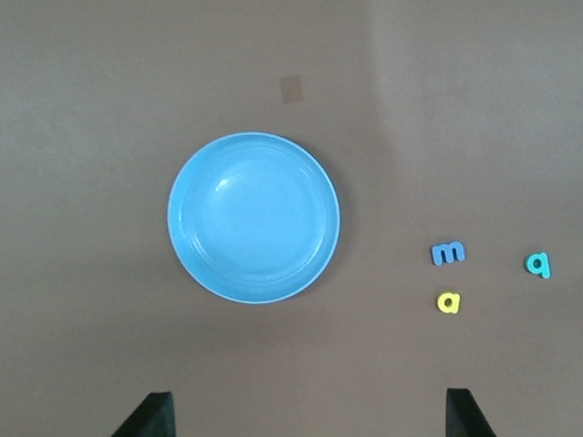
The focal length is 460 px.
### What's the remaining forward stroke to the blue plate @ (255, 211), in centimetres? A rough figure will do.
39 cm.

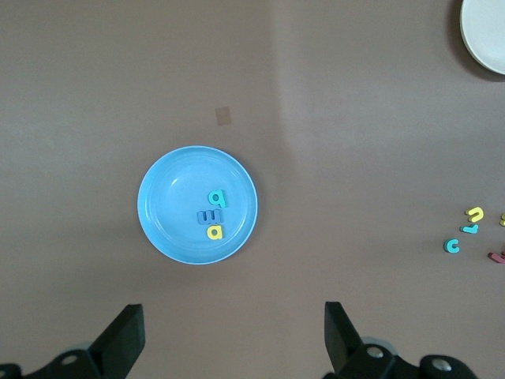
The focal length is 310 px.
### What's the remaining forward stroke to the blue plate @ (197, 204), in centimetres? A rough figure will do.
36 cm.

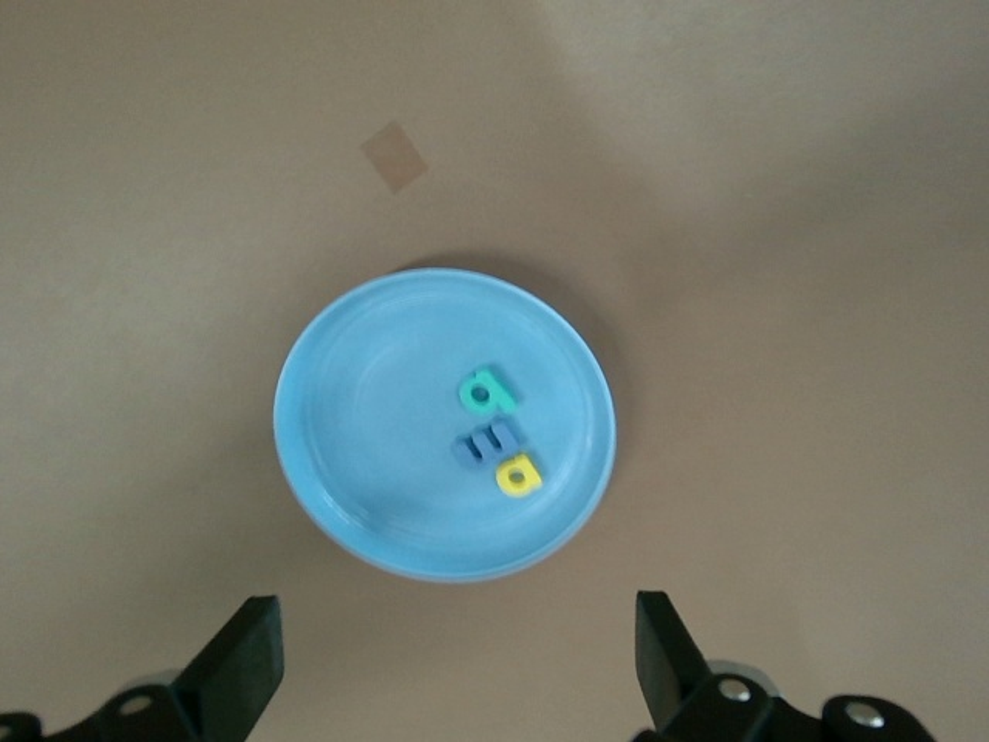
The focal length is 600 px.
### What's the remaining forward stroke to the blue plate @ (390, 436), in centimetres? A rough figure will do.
21 cm.

